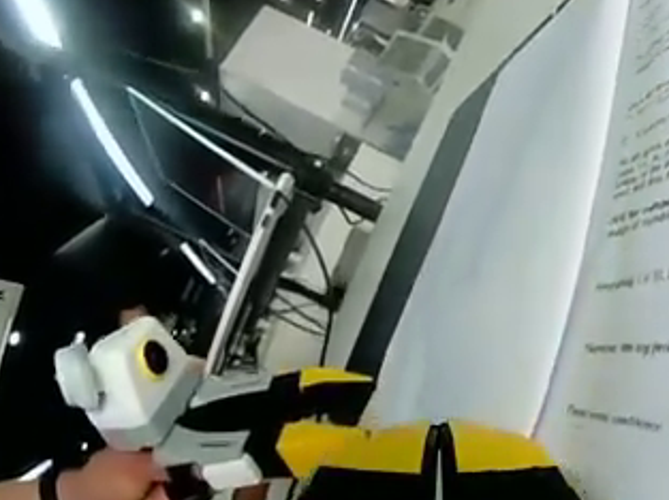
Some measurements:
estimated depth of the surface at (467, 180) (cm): 30.5
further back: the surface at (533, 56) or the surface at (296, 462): surface at (533, 56)
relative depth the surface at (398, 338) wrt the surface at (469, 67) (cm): -24.2
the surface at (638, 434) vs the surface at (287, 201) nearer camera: surface at (638, 434)
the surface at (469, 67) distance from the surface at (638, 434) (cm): 54.8
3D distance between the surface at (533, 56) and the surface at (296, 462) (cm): 30.4
